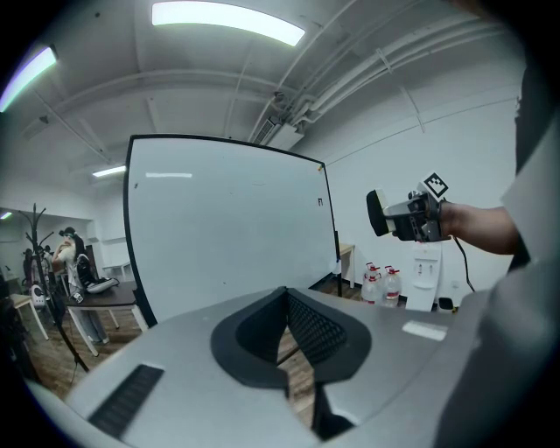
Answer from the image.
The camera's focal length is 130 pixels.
Estimate the real-world distance between the whiteboard at (228, 235) and the spot at pixel (316, 220). I need it in meters. 0.601 meters
I want to know how far the spot at pixel (248, 169) is from the camera. I need it in meters. 0.617 meters
How far into the scene is the whiteboard at (228, 235), counting from the camera? I need it in meters. 0.539 meters
